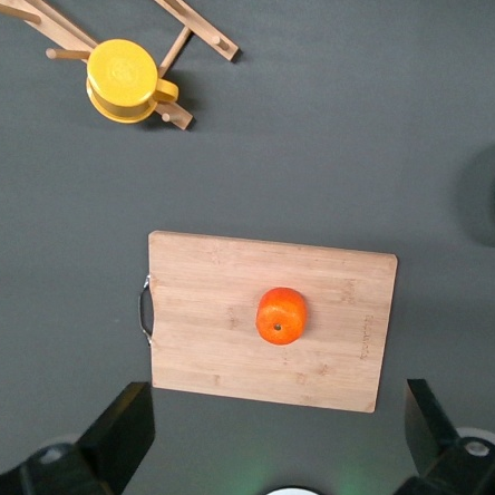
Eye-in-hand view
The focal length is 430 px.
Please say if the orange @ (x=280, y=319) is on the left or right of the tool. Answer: left
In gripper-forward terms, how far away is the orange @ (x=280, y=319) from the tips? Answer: approximately 36.4 centimeters
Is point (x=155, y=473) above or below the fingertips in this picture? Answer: below
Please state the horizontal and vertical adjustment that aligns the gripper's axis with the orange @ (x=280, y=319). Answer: left 2.4 centimeters, down 6.1 centimeters
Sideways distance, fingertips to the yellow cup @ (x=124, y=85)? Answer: left 17.6 centimeters
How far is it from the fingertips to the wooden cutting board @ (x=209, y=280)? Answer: approximately 44.0 centimeters
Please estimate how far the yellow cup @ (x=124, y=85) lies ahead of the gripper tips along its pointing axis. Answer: approximately 28.9 centimeters
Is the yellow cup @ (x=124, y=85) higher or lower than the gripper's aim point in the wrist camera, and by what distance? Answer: up 20.0 centimeters
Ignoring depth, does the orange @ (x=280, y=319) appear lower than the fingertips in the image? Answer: no
